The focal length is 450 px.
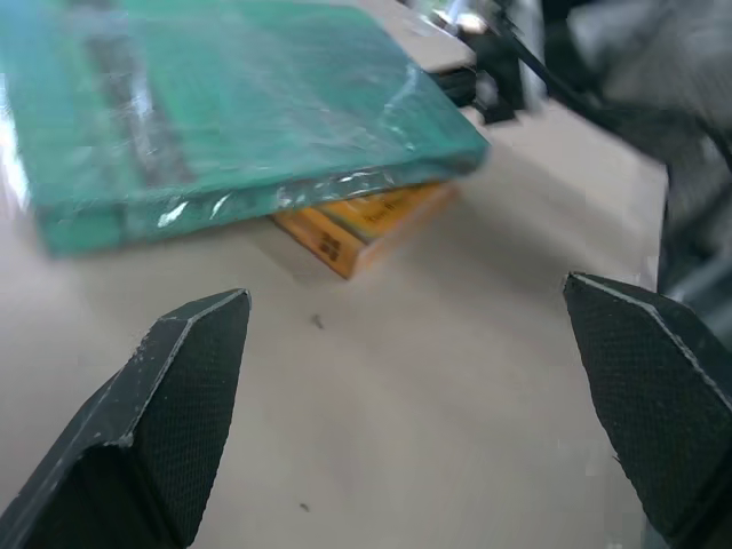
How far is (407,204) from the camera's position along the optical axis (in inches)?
10.60

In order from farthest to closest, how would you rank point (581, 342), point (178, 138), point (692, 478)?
point (178, 138)
point (581, 342)
point (692, 478)

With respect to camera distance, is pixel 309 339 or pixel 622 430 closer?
pixel 622 430

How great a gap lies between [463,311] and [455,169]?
0.287 ft

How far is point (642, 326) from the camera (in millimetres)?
73

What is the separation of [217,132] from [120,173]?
0.050 metres

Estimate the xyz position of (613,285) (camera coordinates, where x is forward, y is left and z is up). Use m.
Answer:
(0.086, -0.047, -0.002)

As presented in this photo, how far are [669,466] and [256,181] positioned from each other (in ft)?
0.585

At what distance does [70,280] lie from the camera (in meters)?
0.185

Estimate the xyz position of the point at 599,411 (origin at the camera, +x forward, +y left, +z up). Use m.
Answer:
(0.086, -0.045, -0.026)

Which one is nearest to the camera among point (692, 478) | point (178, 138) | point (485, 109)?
point (692, 478)

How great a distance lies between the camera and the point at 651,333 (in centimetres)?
7.1

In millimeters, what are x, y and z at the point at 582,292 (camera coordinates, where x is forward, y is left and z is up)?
(93, -45, -3)

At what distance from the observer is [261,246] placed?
239 millimetres

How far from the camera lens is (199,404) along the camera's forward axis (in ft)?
0.237

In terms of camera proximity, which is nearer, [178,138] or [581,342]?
[581,342]

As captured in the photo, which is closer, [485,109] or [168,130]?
[168,130]

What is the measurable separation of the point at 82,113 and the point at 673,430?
0.748 feet

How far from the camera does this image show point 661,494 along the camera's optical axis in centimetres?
6.8

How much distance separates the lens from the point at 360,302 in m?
0.236

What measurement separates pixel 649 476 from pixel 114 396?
8.2cm

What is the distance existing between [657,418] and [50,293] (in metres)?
0.204

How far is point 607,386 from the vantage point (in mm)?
83
